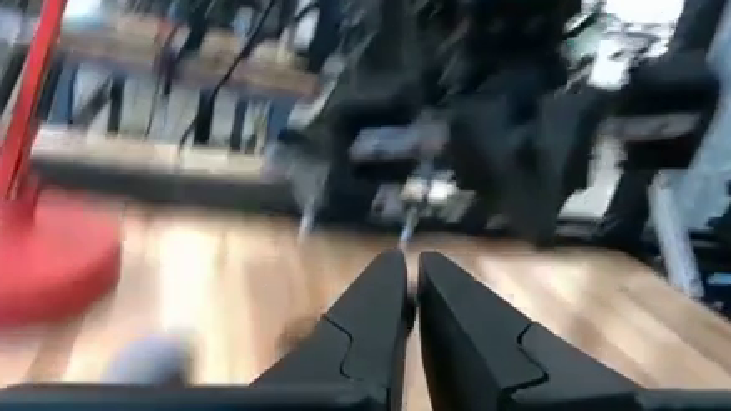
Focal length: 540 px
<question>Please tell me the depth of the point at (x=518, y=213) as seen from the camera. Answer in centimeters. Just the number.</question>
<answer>23</answer>
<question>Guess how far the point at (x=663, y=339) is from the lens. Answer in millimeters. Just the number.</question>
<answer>476</answer>
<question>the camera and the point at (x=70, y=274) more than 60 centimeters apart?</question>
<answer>No</answer>
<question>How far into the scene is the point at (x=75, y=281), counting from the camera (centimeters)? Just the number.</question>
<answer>33</answer>
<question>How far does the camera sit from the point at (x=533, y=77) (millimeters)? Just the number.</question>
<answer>275</answer>
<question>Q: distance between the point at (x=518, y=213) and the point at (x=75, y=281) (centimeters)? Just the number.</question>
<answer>26</answer>
